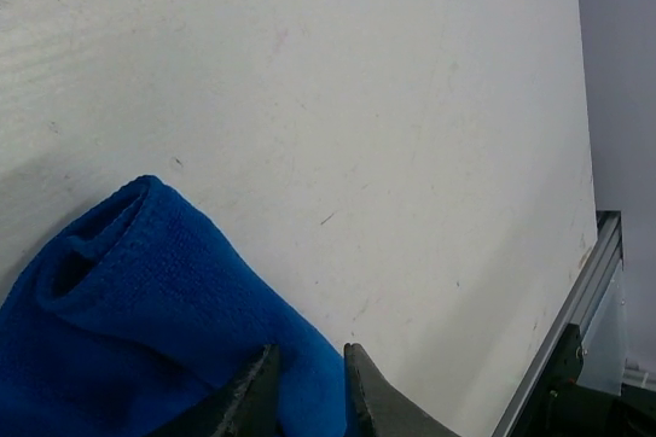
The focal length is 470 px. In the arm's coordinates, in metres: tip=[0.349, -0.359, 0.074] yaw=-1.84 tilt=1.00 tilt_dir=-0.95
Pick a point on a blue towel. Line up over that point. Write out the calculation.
Blue towel: pixel (133, 315)
Going straight down, the gripper lands at: (309, 347)
Error right in the image ≈ -0.051 m
Error up in the image ≈ 0.017 m
Image right, in the arm's axes = (cos(yaw), sin(yaw)) = (cos(-1.84), sin(-1.84)) = (-0.266, -0.964)
Image up, in the arm's axes = (-sin(yaw), cos(yaw)) = (0.964, -0.266)
Move = error right · image right + error up · image up = -0.051 · (-0.266, -0.964) + 0.017 · (0.964, -0.266) = (0.030, 0.045) m
New position = tip + move = (0.349, -0.359) + (0.030, 0.045) = (0.379, -0.314) m
Length of the move = √(0.030² + 0.045²) = 0.054 m
Already lined up (within 0.02 m)? 0.054 ≥ 0.02, so no
